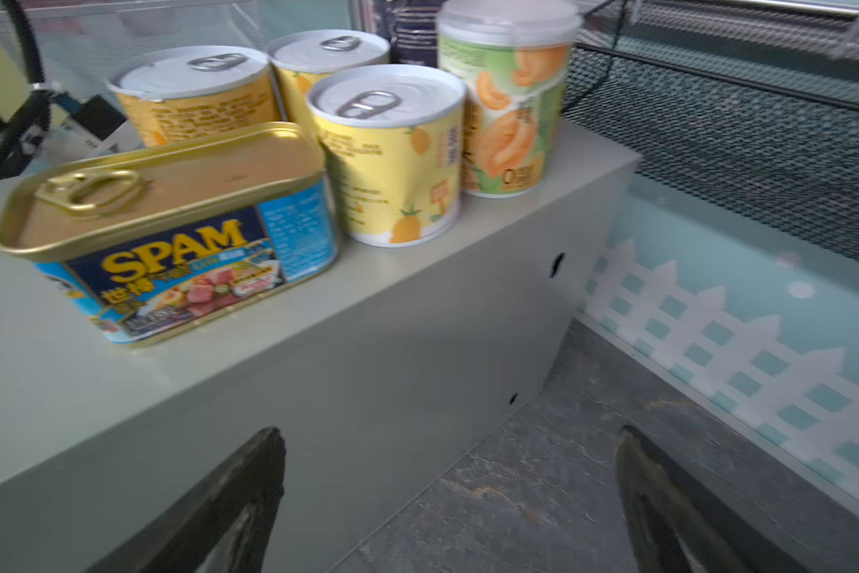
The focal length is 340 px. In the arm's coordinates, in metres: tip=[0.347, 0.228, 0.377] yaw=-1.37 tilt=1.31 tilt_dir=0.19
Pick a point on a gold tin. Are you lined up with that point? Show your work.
Gold tin: at (170, 233)
Going straight down, the gripper lands: below the image
Error right in the image ≈ -0.095 m
Error up in the image ≈ 0.055 m
Image right, in the arm's axes = (cos(yaw), sin(yaw)) = (cos(-1.37), sin(-1.37)) = (0.199, -0.980)
Image up, in the arm's axes = (-sin(yaw), cos(yaw)) = (0.980, 0.199)
Move = error right × image right + error up × image up = -0.095 × (0.199, -0.980) + 0.055 × (0.980, 0.199) = (0.035, 0.104) m
Target = tip + move = (0.347, 0.228) + (0.035, 0.104) = (0.382, 0.332) m
Length of the move = √(0.035² + 0.104²) = 0.110 m
Lined up (within 0.02 m)? 0.110 ≥ 0.02, so no
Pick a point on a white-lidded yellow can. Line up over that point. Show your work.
White-lidded yellow can: at (187, 91)
Going straight down, the gripper lands: below the image
Error right in the image ≈ -0.121 m
Error up in the image ≈ 0.128 m
Image right, in the arm's axes = (cos(yaw), sin(yaw)) = (cos(-1.37), sin(-1.37)) = (0.199, -0.980)
Image up, in the arm's axes = (-sin(yaw), cos(yaw)) = (0.980, 0.199)
Move = error right × image right + error up × image up = -0.121 × (0.199, -0.980) + 0.128 × (0.980, 0.199) = (0.101, 0.144) m
Target = tip + move = (0.347, 0.228) + (0.101, 0.144) = (0.448, 0.372) m
Length of the move = √(0.101² + 0.144²) = 0.176 m
Lined up to begin with (within 0.02 m)? 0.176 ≥ 0.02, so no
